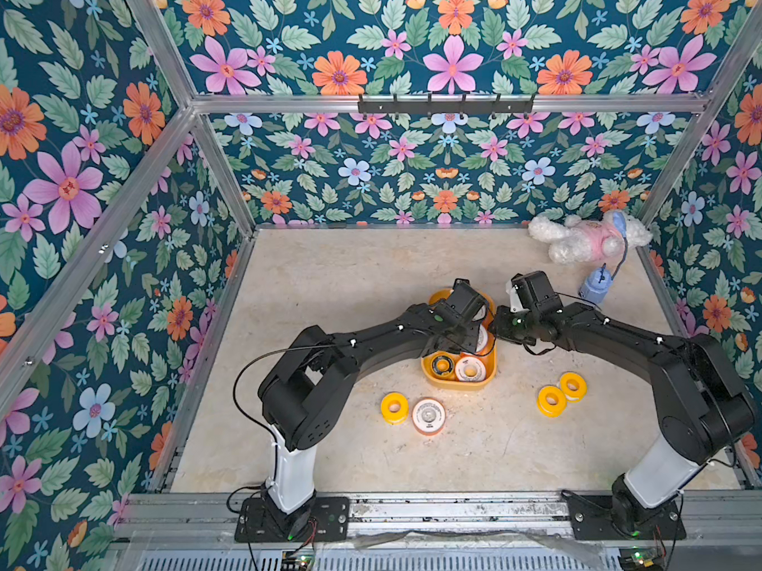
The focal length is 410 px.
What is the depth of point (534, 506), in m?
0.767
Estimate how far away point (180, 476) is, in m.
0.809
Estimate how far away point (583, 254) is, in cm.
106.4
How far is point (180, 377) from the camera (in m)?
0.952
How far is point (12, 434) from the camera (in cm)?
57.1
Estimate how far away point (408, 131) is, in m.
1.026
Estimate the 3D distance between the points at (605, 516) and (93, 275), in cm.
96.8
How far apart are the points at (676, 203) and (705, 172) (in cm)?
12.4
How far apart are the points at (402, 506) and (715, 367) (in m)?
0.583
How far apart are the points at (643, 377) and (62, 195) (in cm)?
90.2
